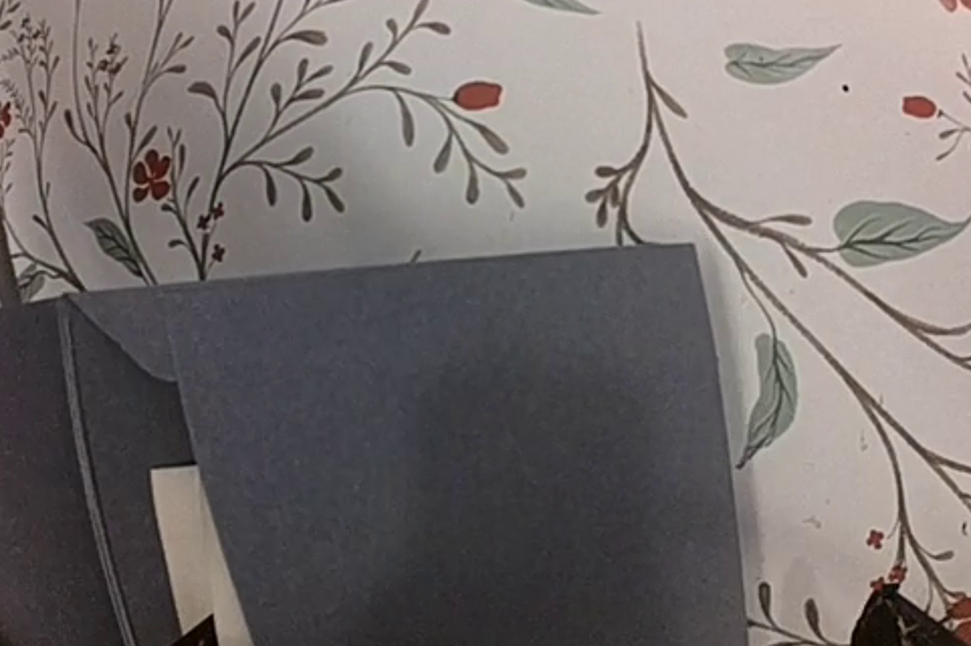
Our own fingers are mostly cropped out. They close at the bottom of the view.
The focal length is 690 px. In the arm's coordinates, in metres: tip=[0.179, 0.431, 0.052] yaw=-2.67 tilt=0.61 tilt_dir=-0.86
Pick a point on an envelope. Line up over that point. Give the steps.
Envelope: at (463, 461)
Spot straight below the gripper: (566, 627)
Offset right in the image ≈ -0.014 m
Offset up in the image ≈ 0.028 m
Image right, in the arm's axes = (cos(yaw), sin(yaw)) = (cos(-2.67), sin(-2.67)) = (-0.891, -0.454)
Image up, in the arm's axes = (-sin(yaw), cos(yaw)) = (0.454, -0.891)
Move = offset right · image right + offset up · image up = -0.014 · (-0.891, -0.454) + 0.028 · (0.454, -0.891) = (0.025, -0.019) m
Goal = tip + move = (0.179, 0.431) + (0.025, -0.019) = (0.204, 0.412) m
Distance to move = √(0.025² + (-0.019)²) = 0.031 m
Lined up before moving (within 0.02 m)? 0.031 ≥ 0.02, so no
